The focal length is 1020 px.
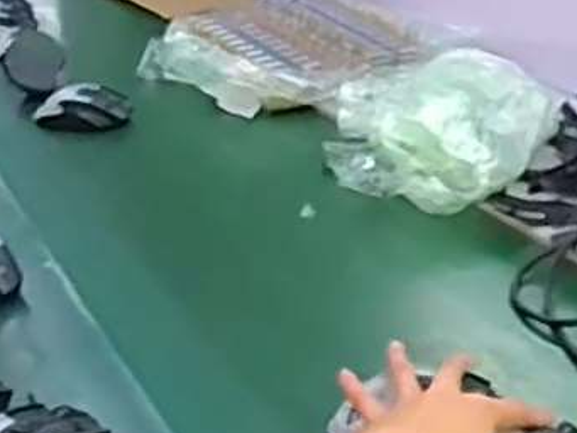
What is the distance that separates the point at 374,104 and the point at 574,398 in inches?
19.81

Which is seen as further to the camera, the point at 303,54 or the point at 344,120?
the point at 303,54

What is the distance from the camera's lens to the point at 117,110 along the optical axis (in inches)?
47.99

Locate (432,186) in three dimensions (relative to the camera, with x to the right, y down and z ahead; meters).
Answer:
(0.137, -0.028, 0.968)

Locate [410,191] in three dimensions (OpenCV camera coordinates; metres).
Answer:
(0.118, -0.024, 0.985)

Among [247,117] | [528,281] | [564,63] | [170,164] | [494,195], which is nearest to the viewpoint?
[528,281]

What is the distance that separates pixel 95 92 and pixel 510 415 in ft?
2.618

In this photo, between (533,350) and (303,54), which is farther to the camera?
(303,54)

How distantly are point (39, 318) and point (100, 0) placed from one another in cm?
120.4

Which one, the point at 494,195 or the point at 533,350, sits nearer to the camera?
the point at 533,350

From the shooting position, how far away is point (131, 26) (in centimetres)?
183.9

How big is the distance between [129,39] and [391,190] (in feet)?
3.136

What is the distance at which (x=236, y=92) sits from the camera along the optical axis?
1270mm

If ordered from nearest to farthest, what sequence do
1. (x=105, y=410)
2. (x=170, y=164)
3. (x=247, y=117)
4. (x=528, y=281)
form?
(x=105, y=410)
(x=528, y=281)
(x=170, y=164)
(x=247, y=117)

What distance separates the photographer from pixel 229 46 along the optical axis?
1.363 metres

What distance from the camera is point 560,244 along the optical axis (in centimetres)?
89.2

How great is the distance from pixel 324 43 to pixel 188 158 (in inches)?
12.78

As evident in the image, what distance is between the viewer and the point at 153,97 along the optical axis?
132.1cm

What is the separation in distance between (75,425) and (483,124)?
535 millimetres

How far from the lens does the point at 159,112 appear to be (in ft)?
4.133

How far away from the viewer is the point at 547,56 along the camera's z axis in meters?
1.667

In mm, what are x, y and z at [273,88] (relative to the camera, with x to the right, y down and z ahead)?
(-19, -156, 1242)

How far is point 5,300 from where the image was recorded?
852 millimetres
